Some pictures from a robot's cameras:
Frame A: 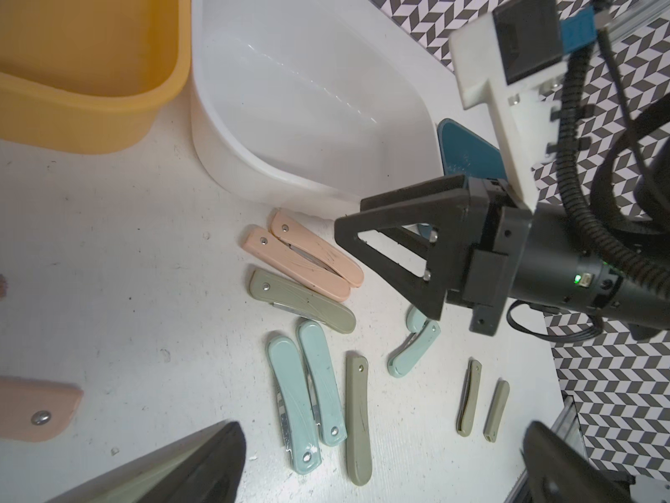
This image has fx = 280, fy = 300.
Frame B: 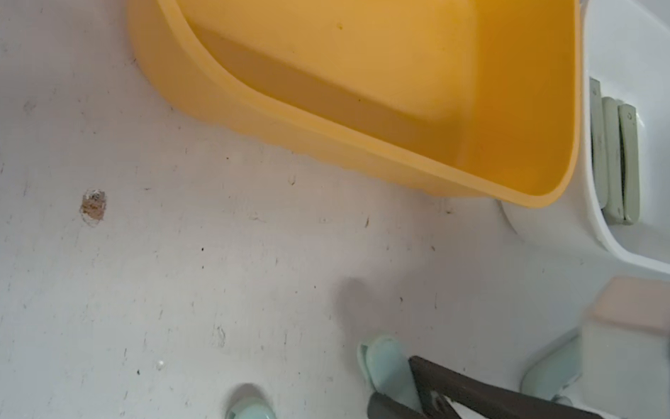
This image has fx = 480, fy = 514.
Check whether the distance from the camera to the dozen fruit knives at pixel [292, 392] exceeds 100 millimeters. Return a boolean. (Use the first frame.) true
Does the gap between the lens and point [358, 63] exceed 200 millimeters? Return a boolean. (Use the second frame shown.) true
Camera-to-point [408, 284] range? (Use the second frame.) around 296 millimeters
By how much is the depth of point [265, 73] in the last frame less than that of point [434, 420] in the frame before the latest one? 77 millimeters
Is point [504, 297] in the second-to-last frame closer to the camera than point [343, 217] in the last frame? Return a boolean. true
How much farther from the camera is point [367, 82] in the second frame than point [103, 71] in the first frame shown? 71 millimeters
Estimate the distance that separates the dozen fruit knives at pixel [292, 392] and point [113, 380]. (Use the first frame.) around 108 millimeters
